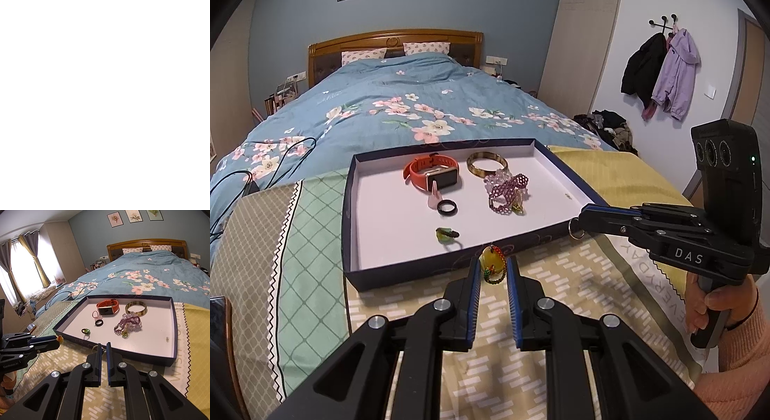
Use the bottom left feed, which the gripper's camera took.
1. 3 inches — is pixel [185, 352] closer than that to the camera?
Nope.
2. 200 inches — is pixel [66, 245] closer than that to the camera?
Yep.
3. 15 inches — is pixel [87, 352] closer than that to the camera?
Yep.
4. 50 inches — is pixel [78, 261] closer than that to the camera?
Nope.
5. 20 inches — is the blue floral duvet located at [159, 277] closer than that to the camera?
Nope.
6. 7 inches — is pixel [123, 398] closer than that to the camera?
Yep.
